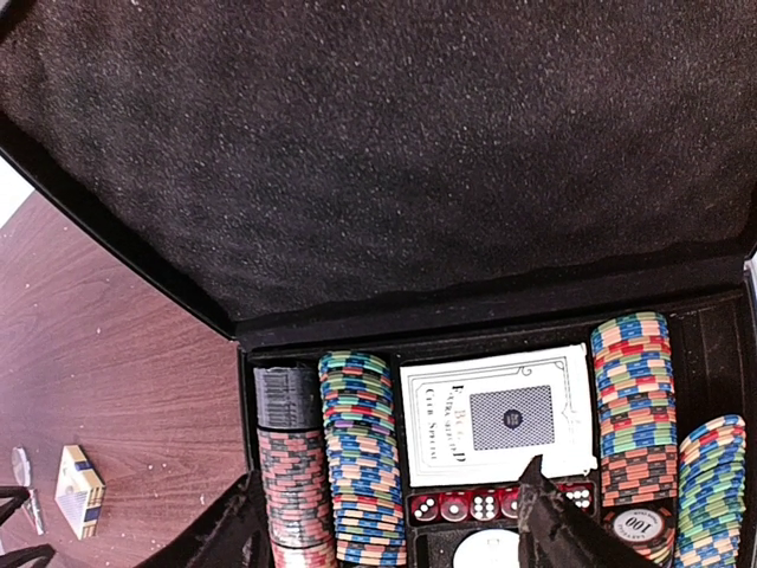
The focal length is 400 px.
**How much more forward travel do the fingers need to be level with the card deck at (497, 414)?
a. 50 mm
b. 182 mm
c. 77 mm
d. 118 mm**
c

**Which side would I find the card deck at (497, 414) on relative to my fingers, left or right?
a. right
b. left**
a

**How far from the tips of my gripper is the white round button at (491, 550)?
a. 144 mm
b. 659 mm
c. 67 mm
d. 308 mm**
a

